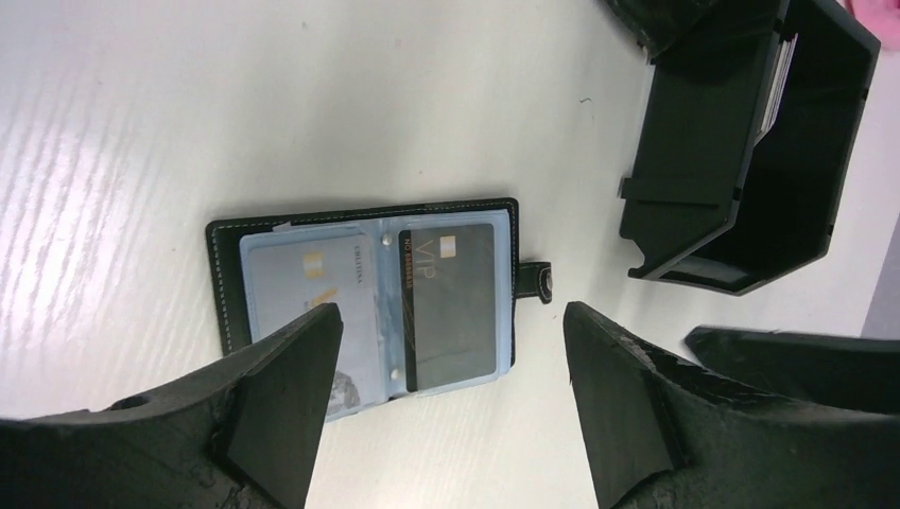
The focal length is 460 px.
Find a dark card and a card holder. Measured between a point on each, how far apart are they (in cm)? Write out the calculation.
Dark card: at (445, 253), depth ≈ 23.7 cm
Card holder: at (414, 265), depth ≈ 23.0 cm
Offset across the image ≈ 1.6 cm
Depth offset = 23.7 − 23.0 = 0.7 cm
Straight-line distance = √(offset across the image² + depth offset²) = √(1.6² + 0.7²) = 1.7 cm
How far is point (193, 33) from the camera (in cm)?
18.0
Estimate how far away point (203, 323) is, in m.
0.197
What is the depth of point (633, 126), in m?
0.303
